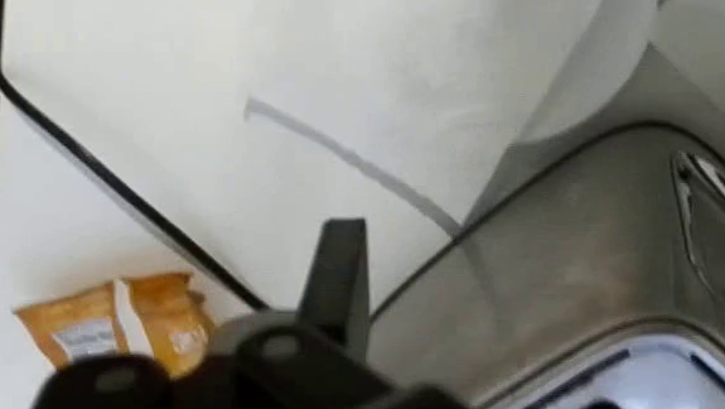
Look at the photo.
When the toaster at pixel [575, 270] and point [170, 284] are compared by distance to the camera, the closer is the toaster at pixel [575, 270].
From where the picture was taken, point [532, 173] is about 51.3 cm away.
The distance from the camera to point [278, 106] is 53.6 cm.
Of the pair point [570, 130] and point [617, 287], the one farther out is point [570, 130].
